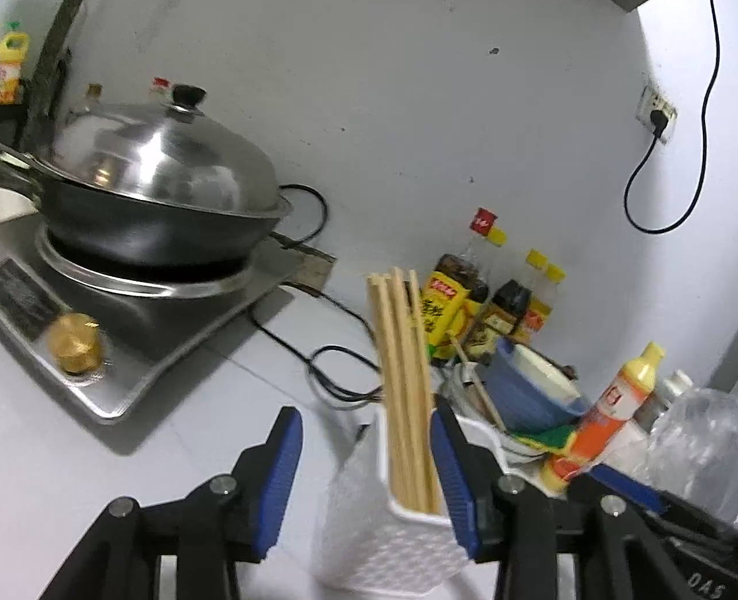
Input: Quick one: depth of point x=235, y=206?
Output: 12.3 inches
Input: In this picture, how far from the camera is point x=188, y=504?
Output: 2.4 inches
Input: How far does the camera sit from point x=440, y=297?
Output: 19.1 inches
